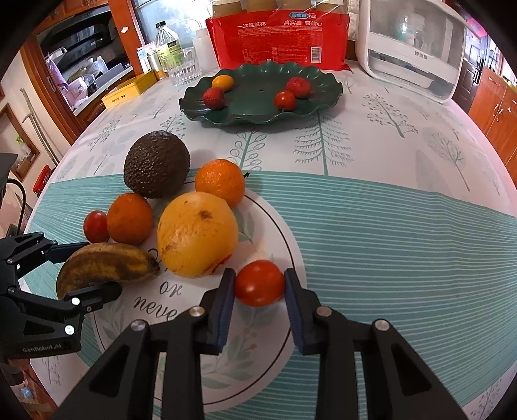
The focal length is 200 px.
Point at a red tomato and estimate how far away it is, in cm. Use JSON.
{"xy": [258, 283], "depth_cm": 10.5}
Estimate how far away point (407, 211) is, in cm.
14.0
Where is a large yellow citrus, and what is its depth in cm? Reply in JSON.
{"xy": [197, 233], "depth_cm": 9.9}
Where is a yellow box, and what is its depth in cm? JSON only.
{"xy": [129, 90], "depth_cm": 38.2}
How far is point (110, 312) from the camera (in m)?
0.124
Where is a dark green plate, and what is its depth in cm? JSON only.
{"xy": [258, 110], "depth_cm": 22.6}
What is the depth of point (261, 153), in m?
0.190
